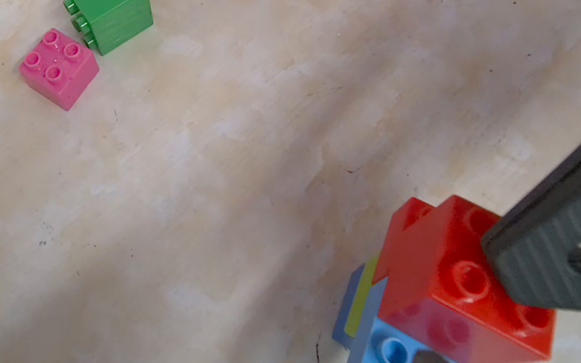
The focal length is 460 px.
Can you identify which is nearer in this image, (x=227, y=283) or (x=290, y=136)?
(x=227, y=283)

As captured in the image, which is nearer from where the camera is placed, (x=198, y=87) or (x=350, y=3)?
(x=198, y=87)

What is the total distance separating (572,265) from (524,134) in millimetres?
160

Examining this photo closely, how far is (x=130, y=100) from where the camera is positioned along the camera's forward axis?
25.4cm

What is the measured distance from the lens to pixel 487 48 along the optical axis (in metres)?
0.30

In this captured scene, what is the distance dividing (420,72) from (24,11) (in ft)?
0.81

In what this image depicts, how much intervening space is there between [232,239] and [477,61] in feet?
0.57

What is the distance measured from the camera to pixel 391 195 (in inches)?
10.30

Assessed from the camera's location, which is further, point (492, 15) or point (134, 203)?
point (492, 15)

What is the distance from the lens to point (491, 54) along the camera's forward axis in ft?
0.98

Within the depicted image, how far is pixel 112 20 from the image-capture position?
0.791 ft

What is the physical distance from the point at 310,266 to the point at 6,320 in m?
0.15

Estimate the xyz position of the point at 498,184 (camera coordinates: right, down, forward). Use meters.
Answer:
(0.101, -0.001, 0.273)

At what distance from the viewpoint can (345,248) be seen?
249 millimetres

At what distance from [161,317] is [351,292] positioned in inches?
3.51

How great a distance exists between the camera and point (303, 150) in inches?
10.30

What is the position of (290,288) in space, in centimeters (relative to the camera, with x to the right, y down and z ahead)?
(-0.3, 4.7, 23.9)

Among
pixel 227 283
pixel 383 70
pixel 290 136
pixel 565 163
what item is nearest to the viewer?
pixel 565 163

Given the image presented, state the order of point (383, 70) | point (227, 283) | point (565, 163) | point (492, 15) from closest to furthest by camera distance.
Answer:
point (565, 163), point (227, 283), point (383, 70), point (492, 15)

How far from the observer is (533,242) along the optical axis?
0.14m

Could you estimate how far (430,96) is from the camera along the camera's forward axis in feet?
0.93

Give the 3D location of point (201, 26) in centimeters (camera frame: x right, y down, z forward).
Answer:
(-5.5, -9.1, 27.6)

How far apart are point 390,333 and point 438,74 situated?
0.16 meters
